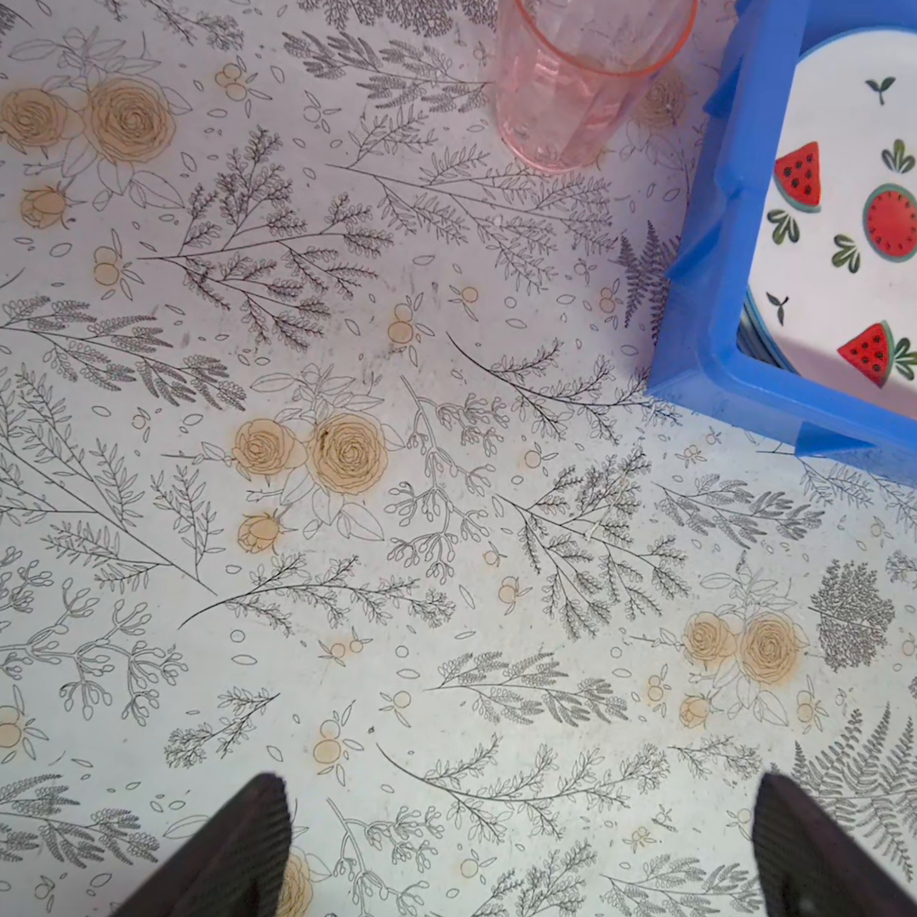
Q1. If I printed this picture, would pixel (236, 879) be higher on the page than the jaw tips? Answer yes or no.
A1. no

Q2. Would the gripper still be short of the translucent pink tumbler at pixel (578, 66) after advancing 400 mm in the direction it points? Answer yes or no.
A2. no

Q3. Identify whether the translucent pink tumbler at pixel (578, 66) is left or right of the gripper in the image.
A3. right

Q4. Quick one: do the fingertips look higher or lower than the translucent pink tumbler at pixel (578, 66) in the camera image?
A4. lower

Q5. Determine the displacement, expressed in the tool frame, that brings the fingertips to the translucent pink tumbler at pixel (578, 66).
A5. 25 mm right, then 124 mm up, then 214 mm forward

